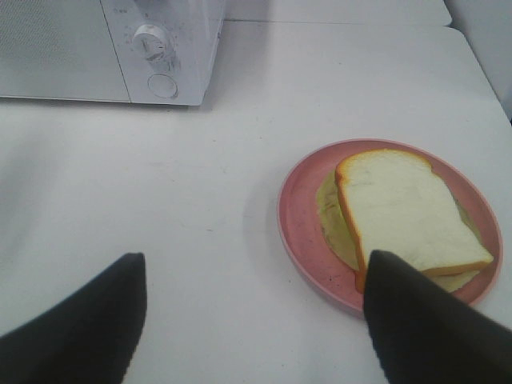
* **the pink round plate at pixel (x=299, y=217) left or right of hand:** right
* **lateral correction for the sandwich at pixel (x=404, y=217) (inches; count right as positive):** 5.5
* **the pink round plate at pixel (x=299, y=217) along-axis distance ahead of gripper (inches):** 10.7
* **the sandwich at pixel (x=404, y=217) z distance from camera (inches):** 14.3
